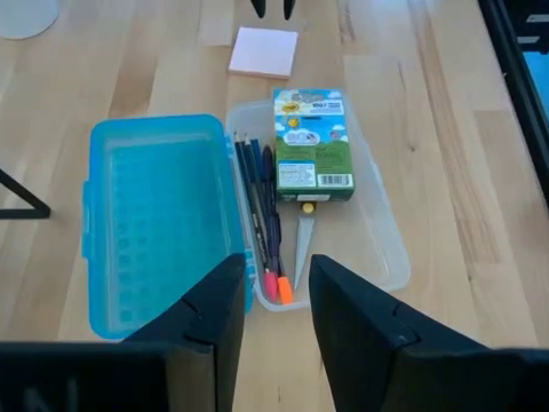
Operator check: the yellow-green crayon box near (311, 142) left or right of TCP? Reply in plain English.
For alignment with the yellow-green crayon box near (311, 142), the direction of travel is right.
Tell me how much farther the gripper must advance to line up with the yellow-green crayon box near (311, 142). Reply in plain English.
In the pointing direction, the distance still to close between the jaws and the yellow-green crayon box near (311, 142) is 26.5cm.
